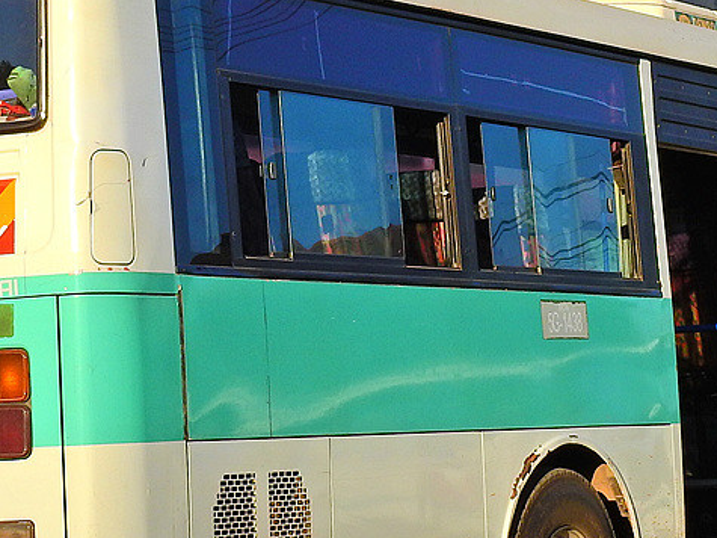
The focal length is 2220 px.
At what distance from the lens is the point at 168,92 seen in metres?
7.48

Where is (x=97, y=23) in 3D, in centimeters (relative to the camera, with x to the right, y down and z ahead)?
(-85, -80, 723)

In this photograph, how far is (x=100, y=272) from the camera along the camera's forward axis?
710 cm

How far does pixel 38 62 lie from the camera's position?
7.26 m

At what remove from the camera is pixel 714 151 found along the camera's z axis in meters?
10.9

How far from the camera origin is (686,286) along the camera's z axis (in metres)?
12.1

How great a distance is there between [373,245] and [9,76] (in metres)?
1.72

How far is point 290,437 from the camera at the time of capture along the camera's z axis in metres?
7.86

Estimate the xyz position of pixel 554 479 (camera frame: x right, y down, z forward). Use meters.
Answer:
(0.82, 0.88, 9.41)

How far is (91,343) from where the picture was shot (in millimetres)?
7092

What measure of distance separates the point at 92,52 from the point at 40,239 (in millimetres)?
631

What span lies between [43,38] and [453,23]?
2.28 m

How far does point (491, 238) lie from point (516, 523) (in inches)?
45.8

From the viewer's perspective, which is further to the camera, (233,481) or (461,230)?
(461,230)

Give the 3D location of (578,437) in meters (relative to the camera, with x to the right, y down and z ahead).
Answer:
(0.94, 0.72, 9.56)

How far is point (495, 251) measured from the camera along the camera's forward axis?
9.15 m

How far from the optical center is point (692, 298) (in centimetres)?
1210

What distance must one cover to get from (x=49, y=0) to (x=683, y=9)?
508 centimetres

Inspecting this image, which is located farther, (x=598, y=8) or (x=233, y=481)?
(x=598, y=8)

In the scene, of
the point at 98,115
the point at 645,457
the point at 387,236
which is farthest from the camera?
the point at 645,457

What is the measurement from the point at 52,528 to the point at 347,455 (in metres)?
1.40

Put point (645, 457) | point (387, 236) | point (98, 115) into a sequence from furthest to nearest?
point (645, 457) > point (387, 236) > point (98, 115)
